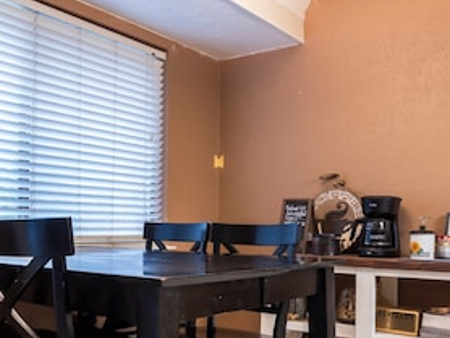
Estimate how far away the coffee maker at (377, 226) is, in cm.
271.5
